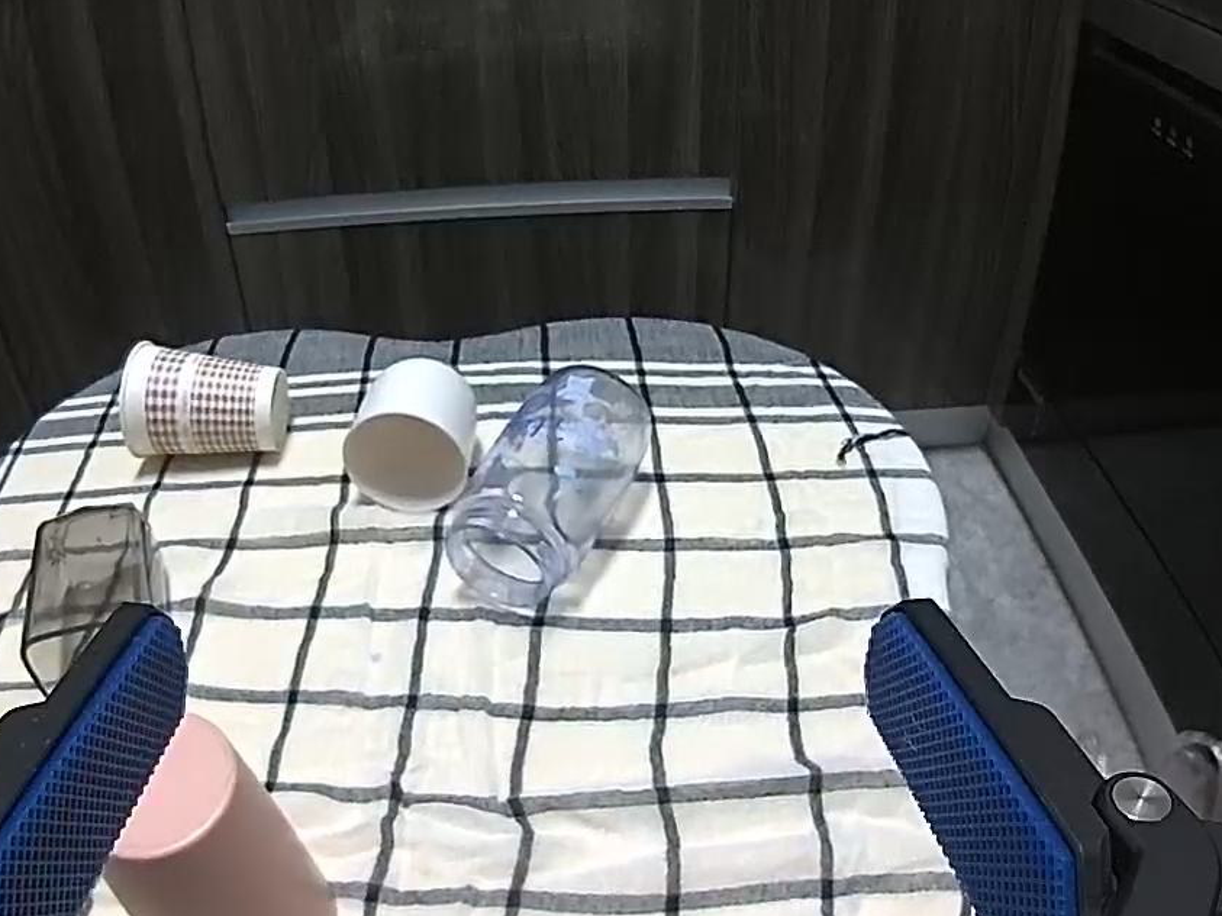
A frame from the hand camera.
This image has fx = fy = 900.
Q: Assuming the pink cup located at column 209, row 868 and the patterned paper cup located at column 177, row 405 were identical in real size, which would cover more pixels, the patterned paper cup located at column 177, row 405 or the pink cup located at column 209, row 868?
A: the pink cup
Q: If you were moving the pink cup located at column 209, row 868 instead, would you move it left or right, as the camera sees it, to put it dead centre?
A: right
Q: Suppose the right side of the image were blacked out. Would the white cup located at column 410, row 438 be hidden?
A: no
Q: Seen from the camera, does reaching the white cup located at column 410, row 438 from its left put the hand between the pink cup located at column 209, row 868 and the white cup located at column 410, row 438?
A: yes
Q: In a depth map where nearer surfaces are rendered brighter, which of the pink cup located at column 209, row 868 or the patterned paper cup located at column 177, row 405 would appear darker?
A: the patterned paper cup
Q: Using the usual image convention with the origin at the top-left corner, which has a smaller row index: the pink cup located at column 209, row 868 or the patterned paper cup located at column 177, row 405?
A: the patterned paper cup
